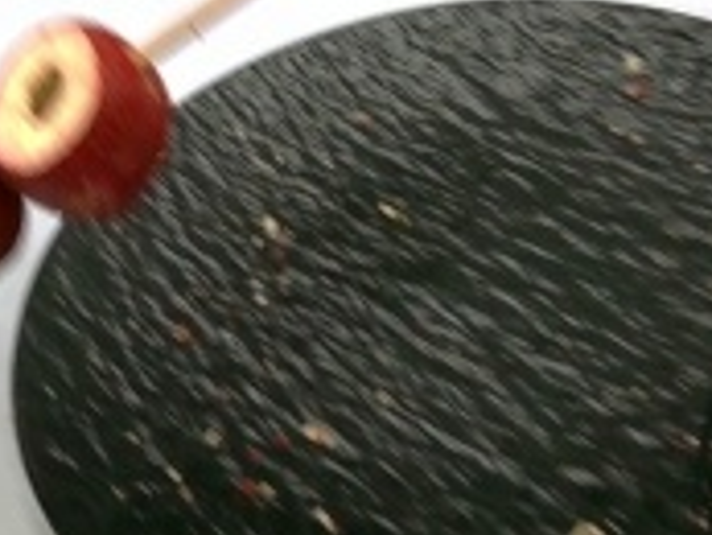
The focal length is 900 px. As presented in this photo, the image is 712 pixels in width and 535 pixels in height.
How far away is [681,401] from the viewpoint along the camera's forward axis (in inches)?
7.51

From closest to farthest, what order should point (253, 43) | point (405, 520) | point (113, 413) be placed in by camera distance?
point (405, 520)
point (113, 413)
point (253, 43)

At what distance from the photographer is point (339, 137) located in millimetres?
267

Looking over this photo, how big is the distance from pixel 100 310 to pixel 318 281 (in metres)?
0.058

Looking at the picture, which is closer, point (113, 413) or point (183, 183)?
point (113, 413)

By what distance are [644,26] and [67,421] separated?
0.185 meters

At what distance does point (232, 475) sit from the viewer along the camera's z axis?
0.196 m

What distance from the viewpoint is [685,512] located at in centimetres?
17.2

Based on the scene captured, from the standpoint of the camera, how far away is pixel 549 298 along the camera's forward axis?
217 mm

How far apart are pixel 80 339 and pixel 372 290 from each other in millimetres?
76

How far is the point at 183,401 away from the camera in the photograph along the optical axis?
0.695ft

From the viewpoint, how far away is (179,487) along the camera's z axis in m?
0.193

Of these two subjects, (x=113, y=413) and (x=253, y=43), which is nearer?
(x=113, y=413)

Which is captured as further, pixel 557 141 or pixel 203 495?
pixel 557 141

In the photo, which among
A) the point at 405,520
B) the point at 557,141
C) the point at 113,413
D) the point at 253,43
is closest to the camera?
the point at 405,520

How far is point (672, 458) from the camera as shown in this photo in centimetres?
18.1

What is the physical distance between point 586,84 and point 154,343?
13.6 centimetres

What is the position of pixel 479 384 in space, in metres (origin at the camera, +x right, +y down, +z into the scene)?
(0.026, 0.026, 0.205)

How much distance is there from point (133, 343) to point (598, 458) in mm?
112

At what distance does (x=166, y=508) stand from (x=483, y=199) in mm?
114

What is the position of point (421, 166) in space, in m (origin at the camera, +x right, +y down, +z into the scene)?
(0.017, -0.028, 0.255)

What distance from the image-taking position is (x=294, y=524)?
7.27 inches

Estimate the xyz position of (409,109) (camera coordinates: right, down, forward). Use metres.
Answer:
(0.014, -0.047, 0.270)
